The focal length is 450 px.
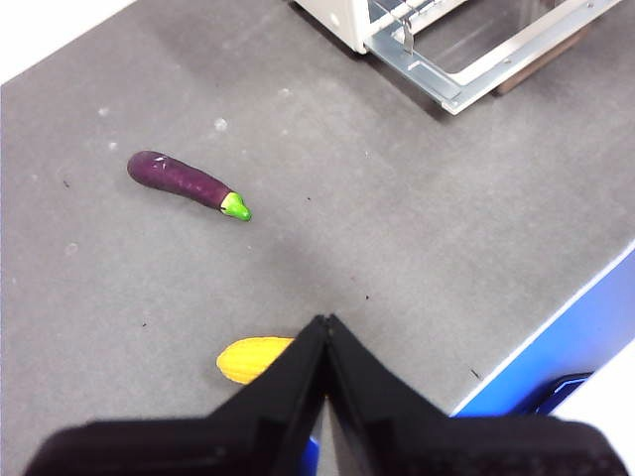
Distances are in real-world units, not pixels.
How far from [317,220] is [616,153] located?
1.015 feet

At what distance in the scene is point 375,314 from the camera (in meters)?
0.429

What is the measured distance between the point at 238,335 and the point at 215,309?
0.039m

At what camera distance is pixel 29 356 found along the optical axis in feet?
1.581

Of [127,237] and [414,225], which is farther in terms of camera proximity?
[127,237]

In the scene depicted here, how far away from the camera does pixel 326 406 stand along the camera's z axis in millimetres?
124

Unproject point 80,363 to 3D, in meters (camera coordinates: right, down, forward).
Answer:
(-0.251, 0.129, 0.467)

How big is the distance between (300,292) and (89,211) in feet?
0.970

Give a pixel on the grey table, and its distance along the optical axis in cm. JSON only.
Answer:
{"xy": [418, 229], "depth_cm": 46.1}

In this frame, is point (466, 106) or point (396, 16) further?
point (396, 16)

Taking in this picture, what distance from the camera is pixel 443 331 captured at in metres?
0.410

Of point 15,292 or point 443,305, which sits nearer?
point 443,305

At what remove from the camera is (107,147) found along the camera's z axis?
60.1 centimetres

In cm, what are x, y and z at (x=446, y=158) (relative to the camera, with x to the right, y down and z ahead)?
(13.3, -8.8, 49.1)

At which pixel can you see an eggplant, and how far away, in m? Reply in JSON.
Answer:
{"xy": [183, 182], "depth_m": 0.502}

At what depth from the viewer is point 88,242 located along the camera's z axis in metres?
0.535

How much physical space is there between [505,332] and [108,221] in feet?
1.492

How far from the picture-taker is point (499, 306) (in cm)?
41.0

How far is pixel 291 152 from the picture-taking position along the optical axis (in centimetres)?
53.8
